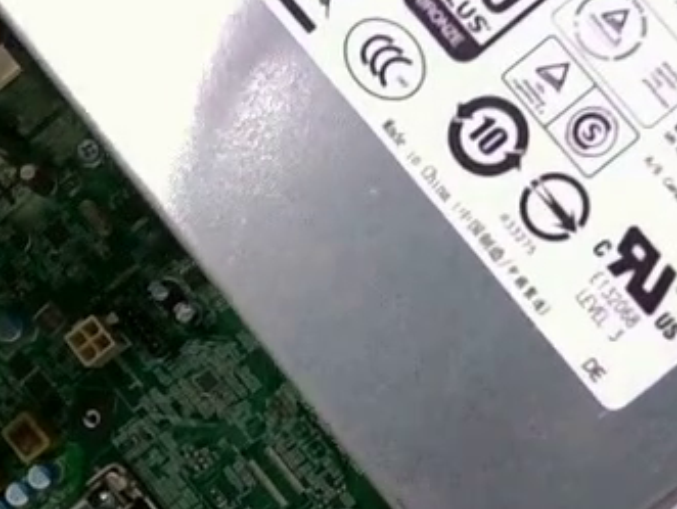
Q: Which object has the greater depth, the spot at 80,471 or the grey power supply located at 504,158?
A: The spot at 80,471
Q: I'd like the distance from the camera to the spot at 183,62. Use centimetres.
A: 7.3 cm
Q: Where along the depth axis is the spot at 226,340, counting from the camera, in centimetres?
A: 21.1 cm
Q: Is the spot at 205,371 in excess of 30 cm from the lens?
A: No
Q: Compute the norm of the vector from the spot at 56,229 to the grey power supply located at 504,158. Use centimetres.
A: 16.8 cm
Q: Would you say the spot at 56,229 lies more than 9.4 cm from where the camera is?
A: Yes
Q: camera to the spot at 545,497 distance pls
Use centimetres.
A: 6.8 cm
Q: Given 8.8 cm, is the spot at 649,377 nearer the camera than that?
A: Yes
